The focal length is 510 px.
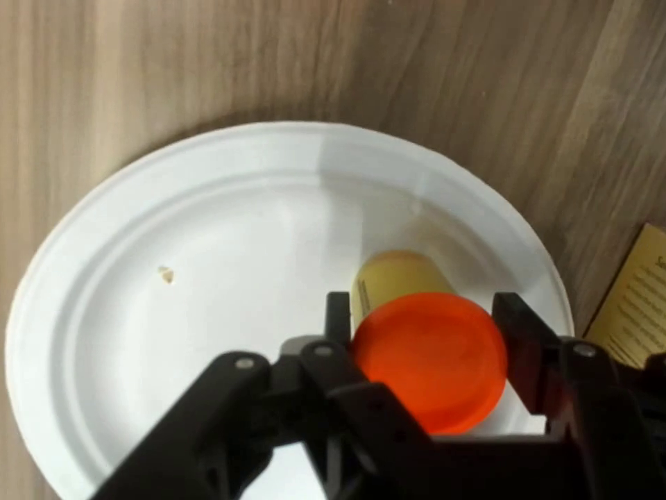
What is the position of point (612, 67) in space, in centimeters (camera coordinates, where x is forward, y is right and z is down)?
(17.3, 9.4, -6.2)

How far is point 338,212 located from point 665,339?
0.392 ft

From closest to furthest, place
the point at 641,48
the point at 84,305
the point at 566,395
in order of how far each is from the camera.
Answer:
the point at 566,395, the point at 641,48, the point at 84,305

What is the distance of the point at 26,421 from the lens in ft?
0.650

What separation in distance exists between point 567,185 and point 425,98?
64 mm

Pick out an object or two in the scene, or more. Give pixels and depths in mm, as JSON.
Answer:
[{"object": "white plate", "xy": [204, 298], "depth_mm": 201}]

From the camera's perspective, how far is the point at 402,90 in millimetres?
174

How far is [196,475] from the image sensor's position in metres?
0.085

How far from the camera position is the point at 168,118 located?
0.175m

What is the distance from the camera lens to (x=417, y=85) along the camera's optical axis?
0.567 ft

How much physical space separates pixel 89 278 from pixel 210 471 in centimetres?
12.2

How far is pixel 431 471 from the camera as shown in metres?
0.077

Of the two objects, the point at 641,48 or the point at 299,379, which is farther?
the point at 641,48

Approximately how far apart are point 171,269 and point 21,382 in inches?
2.76

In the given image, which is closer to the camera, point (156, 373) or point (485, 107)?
point (485, 107)

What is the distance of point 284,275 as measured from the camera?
0.199 metres

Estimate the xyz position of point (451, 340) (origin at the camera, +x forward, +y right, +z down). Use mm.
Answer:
(145, 34, 26)

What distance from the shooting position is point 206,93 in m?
0.172
